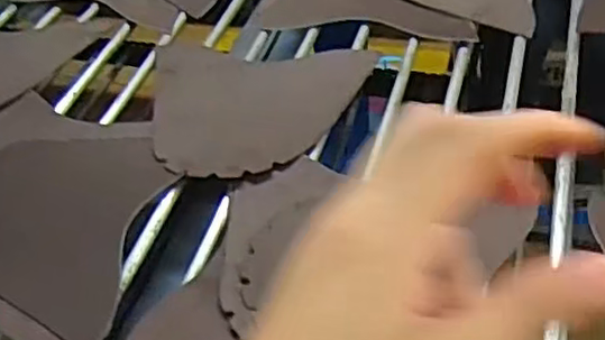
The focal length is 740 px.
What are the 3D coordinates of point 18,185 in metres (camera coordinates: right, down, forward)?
(-0.264, 0.015, 0.684)

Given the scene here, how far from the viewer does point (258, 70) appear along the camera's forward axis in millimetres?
818

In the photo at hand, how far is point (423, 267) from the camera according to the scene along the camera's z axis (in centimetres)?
19.9

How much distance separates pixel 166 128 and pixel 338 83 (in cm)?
19.2

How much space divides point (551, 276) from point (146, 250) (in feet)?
1.614

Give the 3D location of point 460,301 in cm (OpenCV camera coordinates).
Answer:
(4.4, 3.7, 20.6)

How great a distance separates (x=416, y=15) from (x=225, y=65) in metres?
0.228

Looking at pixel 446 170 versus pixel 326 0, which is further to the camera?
pixel 326 0

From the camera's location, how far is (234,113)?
0.768m

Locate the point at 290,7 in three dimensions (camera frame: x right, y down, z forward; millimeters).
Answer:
(-15, -198, 904)

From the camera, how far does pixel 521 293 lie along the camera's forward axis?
0.198 metres

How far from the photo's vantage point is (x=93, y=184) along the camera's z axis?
721mm

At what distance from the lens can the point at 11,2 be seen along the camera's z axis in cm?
96.9

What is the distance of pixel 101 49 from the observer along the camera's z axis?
860 millimetres

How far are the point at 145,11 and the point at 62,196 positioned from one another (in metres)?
0.299

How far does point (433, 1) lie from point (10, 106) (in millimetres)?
485

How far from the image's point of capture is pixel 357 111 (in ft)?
2.522

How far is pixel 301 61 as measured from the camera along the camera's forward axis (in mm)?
827

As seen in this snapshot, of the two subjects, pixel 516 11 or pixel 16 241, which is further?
pixel 516 11

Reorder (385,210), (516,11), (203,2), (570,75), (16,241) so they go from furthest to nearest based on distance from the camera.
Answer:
(203,2) > (516,11) > (570,75) > (16,241) > (385,210)

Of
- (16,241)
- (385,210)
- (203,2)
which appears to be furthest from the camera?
(203,2)

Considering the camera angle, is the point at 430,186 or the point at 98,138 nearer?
the point at 430,186

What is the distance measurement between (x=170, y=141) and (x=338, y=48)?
0.230 metres
